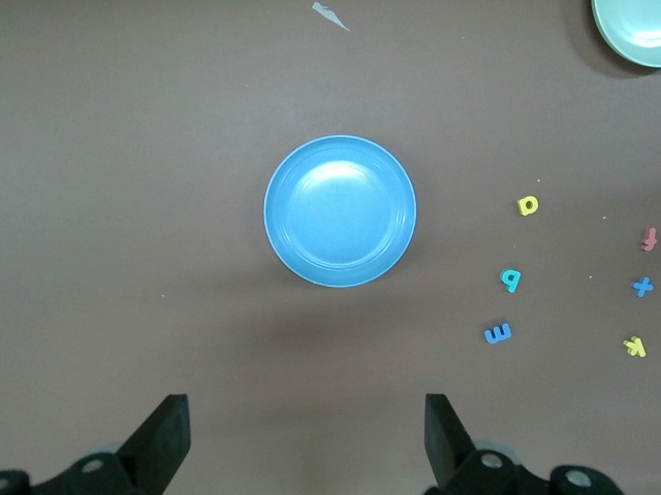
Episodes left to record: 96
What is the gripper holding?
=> The gripper isn't holding anything.
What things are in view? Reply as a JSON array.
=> ["blue plate", "light teal dish", "small colourful letters and symbols", "white scrap", "black gripper fingers"]
Work out how far the blue plate at column 340, row 211 is from the spot at pixel column 410, row 250. [cm] Answer in JSON.
=> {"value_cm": 11.2}
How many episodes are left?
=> 96 episodes
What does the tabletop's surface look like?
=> It is a plain grey-brown surface with a few small white specks.
